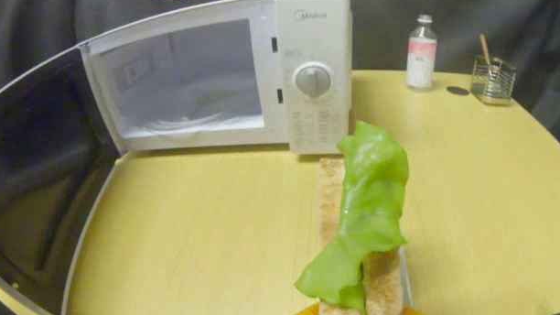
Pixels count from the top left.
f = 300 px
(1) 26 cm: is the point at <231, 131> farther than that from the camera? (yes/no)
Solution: yes
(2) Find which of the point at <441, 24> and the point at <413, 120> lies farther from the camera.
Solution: It's the point at <441, 24>.
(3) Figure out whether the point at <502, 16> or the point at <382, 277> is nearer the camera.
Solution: The point at <382, 277>, it seems.
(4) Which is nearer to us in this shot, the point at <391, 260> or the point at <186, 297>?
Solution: I'd say the point at <391, 260>.
